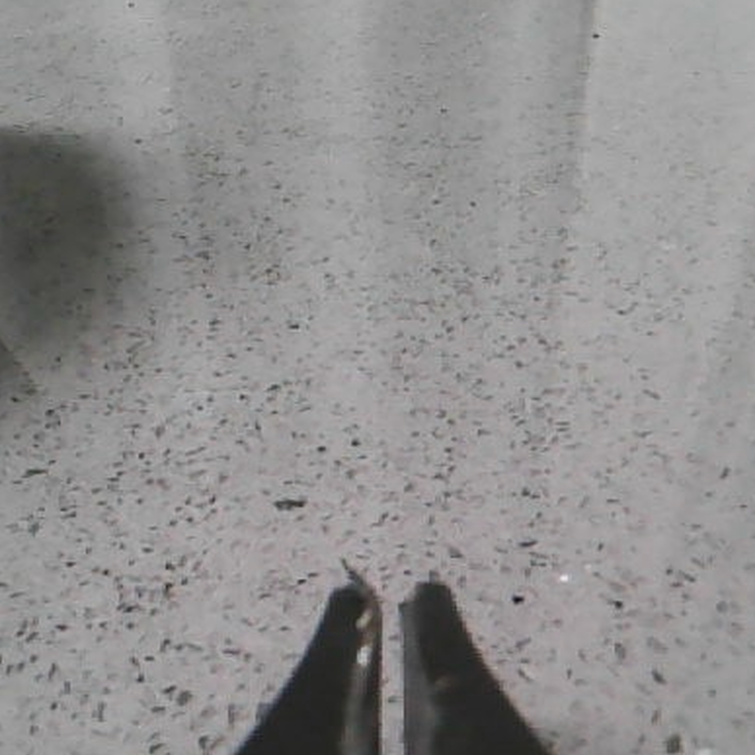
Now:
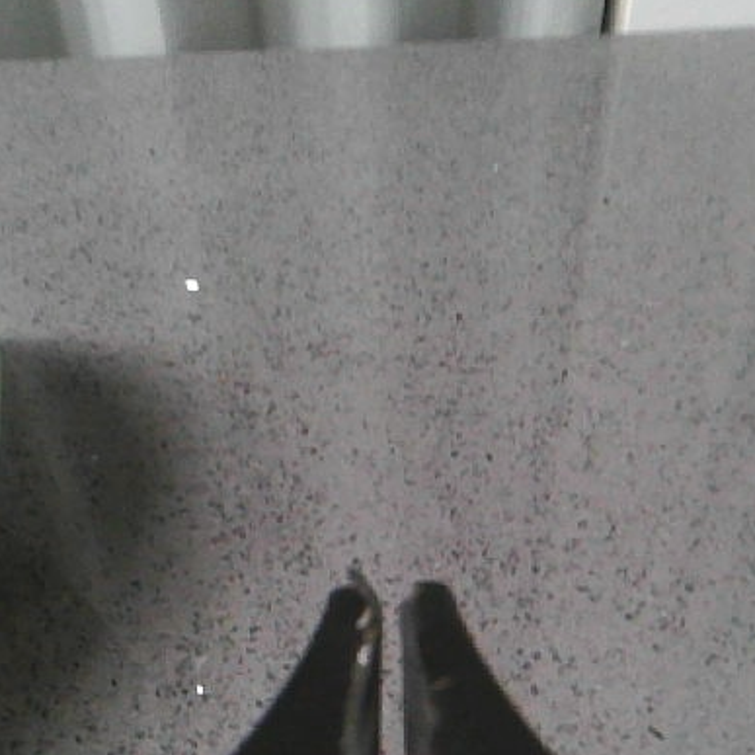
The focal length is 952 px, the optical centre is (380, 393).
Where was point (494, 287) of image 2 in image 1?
[480, 91]
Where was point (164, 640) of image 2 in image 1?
[116, 328]
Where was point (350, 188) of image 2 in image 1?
[333, 28]
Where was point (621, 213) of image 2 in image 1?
[611, 43]
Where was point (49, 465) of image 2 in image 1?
[3, 207]
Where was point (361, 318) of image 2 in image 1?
[341, 112]
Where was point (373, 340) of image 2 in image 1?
[352, 126]
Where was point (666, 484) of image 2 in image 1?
[660, 221]
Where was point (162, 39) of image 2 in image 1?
out of view
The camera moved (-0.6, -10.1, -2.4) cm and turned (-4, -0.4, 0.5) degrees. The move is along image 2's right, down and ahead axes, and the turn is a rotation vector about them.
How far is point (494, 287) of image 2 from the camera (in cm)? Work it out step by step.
Match in image 1: (480, 91)
Lens distortion: small
Without the rotation = (480, 91) rotated by (4, 0.4, -0.5) degrees = (486, 15)
Disparity in y = 15 - 287 = -272 px
Pixels from centre = 15 - 393 = -378 px
Depth = (focal length × move down - pixels from centre × move ahead) / disparity = (952 × (-10.1) - (-378) × (-2.4)) / (-272) = (-9615.2 - 907.2) / (-272) = -10522.4 / (-272) = 38.7 cm
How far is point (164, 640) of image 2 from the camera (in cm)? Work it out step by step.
Match in image 1: (116, 328)
Lens distortion: small
Without the rotation = (116, 328) rotated by (4, 0.4, -0.5) degrees = (120, 263)
Disparity in y = 263 - 640 = -377 px
Pixels from centre = 263 - 393 = -130 px
Depth = (focal length × move down - pixels from centre × move ahead) / disparity = (952 × (-10.1) - (-130) × (-2.4)) / (-377) = (-9615.2 - 312) / (-377) = -9927.2 / (-377) = 26.3 cm
